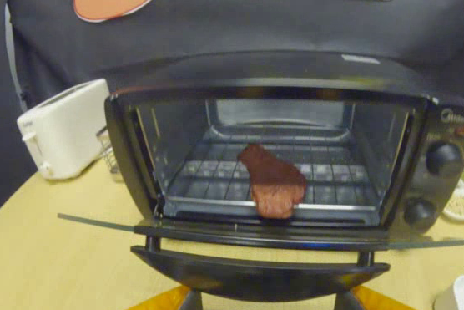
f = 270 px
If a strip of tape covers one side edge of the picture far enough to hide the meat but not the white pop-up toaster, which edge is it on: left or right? right
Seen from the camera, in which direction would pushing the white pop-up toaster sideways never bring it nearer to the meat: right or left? left
